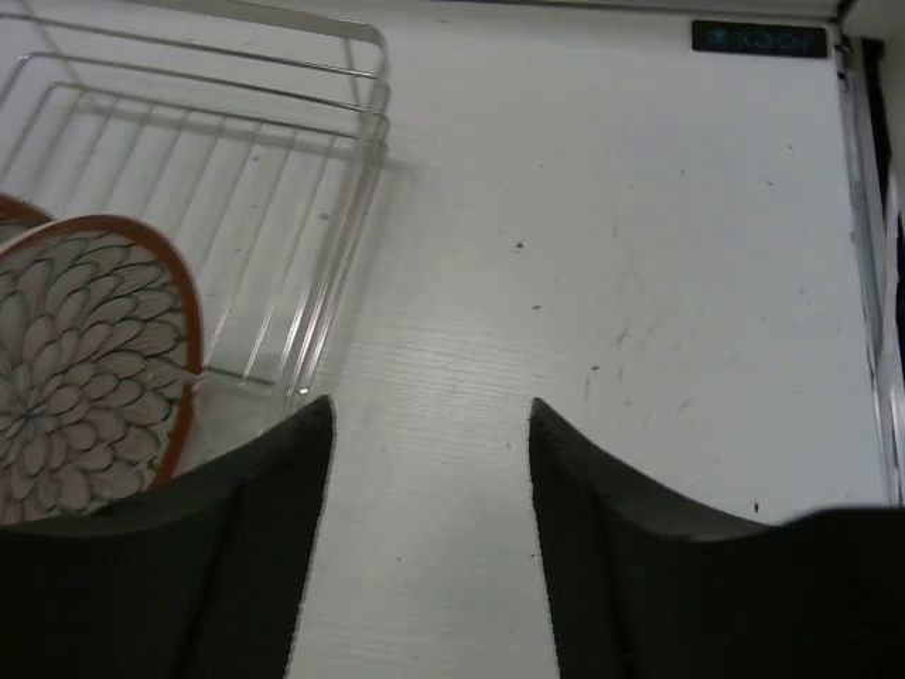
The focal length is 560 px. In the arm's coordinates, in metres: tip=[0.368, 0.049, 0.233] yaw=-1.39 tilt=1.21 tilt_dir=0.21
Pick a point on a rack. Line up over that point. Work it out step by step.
Rack: pixel (243, 152)
Where the gripper would land: (468, 480)
Gap right in the picture ≈ -0.177 m
Gap up in the picture ≈ 0.251 m
Picture right, in the arm's axes = (cos(yaw), sin(yaw)) = (cos(-1.39), sin(-1.39)) = (0.180, -0.984)
Picture up, in the arm's axes = (-sin(yaw), cos(yaw)) = (0.984, 0.180)
Move = gap right × picture right + gap up × picture up = -0.177 × (0.180, -0.984) + 0.251 × (0.984, 0.180) = (0.215, 0.219) m
New position = tip + move = (0.368, 0.049) + (0.215, 0.219) = (0.583, 0.268) m
Distance to move = √(0.215² + 0.219²) = 0.307 m
Lined up to begin with (within 0.02 m)? 0.307 ≥ 0.02, so no
